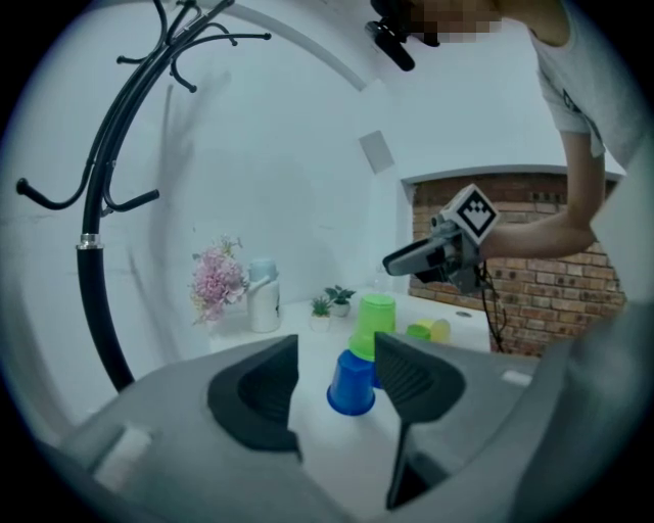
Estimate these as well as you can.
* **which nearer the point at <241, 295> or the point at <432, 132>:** The point at <241, 295>
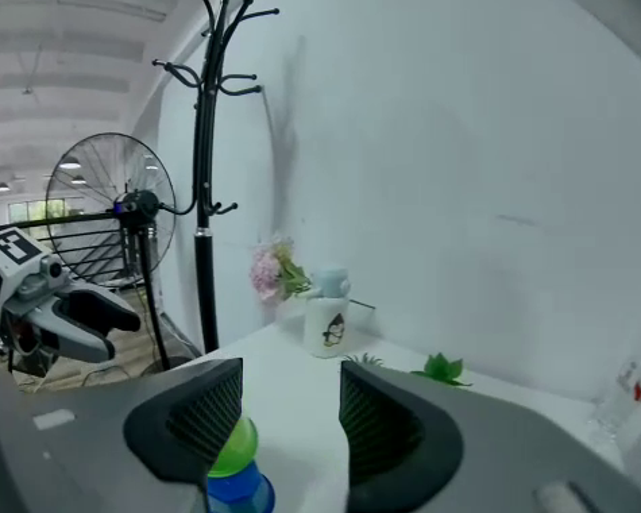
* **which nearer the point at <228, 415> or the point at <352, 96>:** The point at <228, 415>
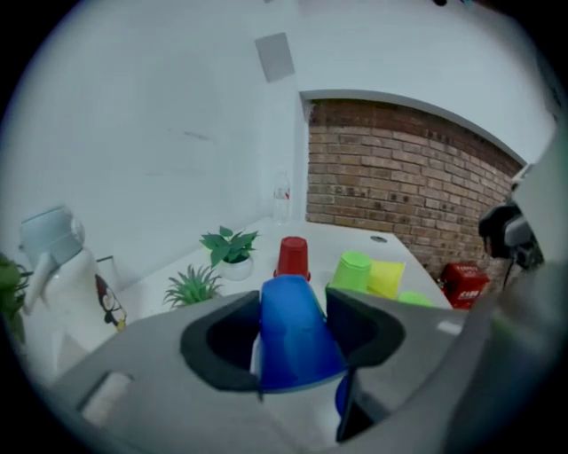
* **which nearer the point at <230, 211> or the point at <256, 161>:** The point at <230, 211>
